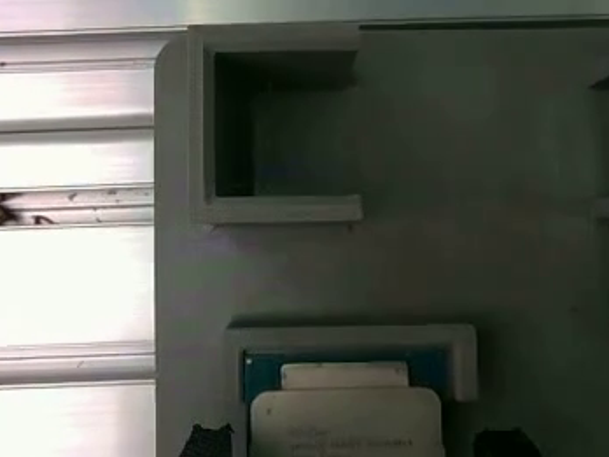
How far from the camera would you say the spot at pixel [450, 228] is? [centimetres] 17.0 cm
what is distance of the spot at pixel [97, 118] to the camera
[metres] 0.176 m
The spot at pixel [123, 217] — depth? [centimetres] 17.8 cm
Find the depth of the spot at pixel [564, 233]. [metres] 0.170 m
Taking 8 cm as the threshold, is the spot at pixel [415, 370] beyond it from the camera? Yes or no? Yes
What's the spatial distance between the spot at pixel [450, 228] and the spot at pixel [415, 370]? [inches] 1.4 in
